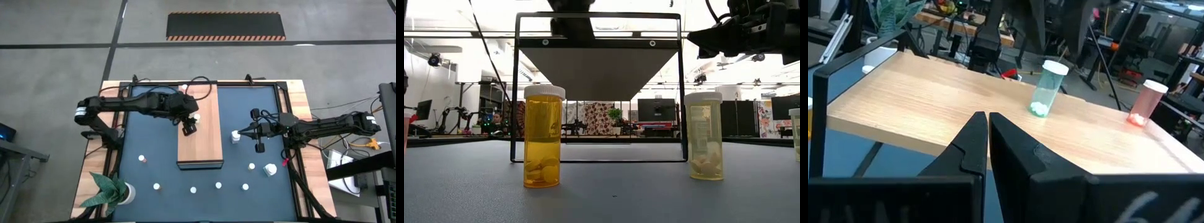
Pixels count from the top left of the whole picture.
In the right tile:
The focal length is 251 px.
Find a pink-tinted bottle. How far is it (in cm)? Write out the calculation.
Pixel: (1143, 102)
Edges: (1135, 125), (1157, 82)
Size in pixels = √((1157 - 1135)² + (125 - 82)²) = 48 px
True size ≈ 6.5 cm
Distance = focal length × true size / size in pixels = 251 × 6.5 / 48 = 34.0 cm
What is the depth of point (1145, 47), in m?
4.101
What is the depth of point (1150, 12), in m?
3.973
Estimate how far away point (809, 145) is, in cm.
34.9
